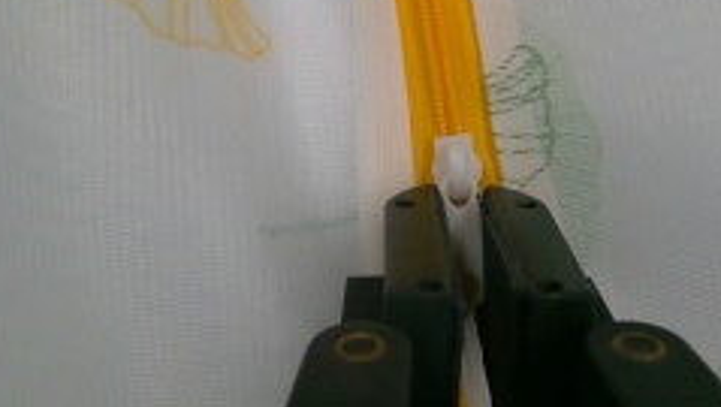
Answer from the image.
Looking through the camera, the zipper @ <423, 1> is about 12.3 cm away.
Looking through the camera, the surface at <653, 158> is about 12.2 cm away.
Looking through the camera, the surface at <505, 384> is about 7.7 cm away.
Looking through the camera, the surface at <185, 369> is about 11.6 cm away.
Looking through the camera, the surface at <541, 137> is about 12.2 cm away.
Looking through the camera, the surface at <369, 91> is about 12.2 cm away.
